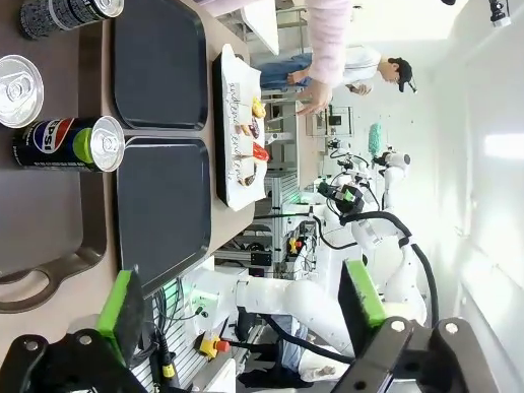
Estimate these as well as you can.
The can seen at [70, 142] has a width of 4 cm.
